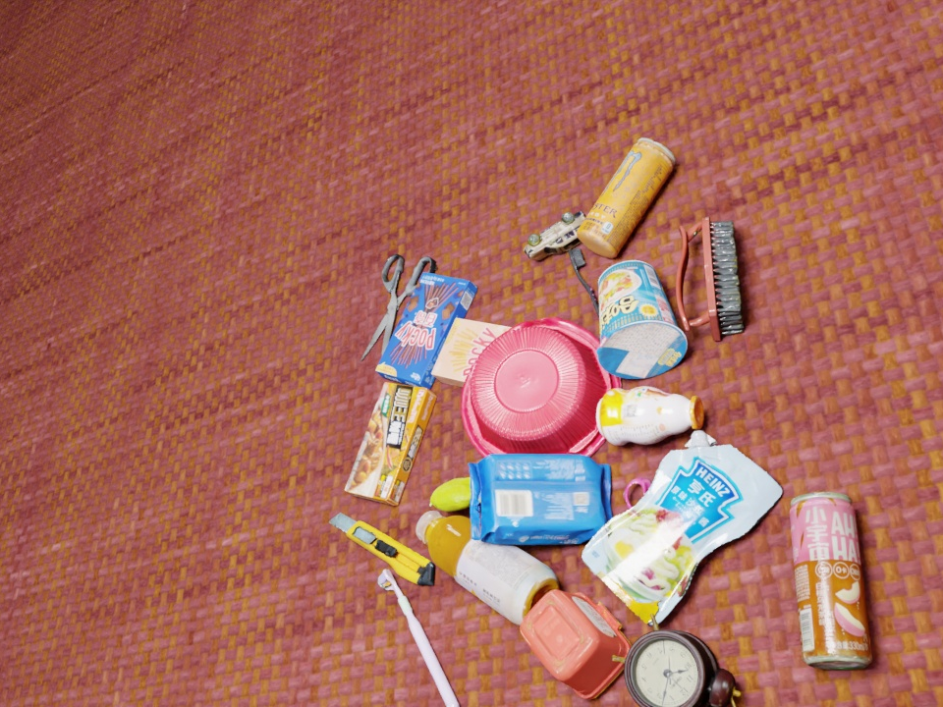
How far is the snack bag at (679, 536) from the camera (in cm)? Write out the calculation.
Opposite edges: (743, 453), (612, 592)
Actual span ≈ 19.0 cm
Span in pixels = √((743 - 612)² + (592 - 453)²) = 191 px
Focal length ≈ 900 px
Distance from the camera = focal length × actual span / span in pixels = 900 × 19.0 / 191 = 89.5 cm
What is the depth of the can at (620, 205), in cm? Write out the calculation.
Opposite edges: (661, 144), (591, 251)
Actual span ≈ 15.8 cm
Span in pixels = √((661 - 591)² + (251 - 144)²) = 128 px
Distance from the camera = focal length × actual span / span in pixels = 900 × 15.8 / 128 = 111.1 cm
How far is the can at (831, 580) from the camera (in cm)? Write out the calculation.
Opposite edges: (821, 491), (840, 669)
Actual span ≈ 15.9 cm
Span in pixels = √((840 - 821)² + (669 - 491)²) = 179 px
Distance from the camera = focal length × actual span / span in pixels = 900 × 15.9 / 179 = 79.9 cm
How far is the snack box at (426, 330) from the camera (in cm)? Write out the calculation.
Opposite edges: (451, 277), (400, 383)
Actual span ≈ 15.9 cm
Span in pixels = √((451 - 400)² + (383 - 277)²) = 118 px
Distance from the camera = focal length × actual span / span in pixels = 900 × 15.9 / 118 = 121.3 cm
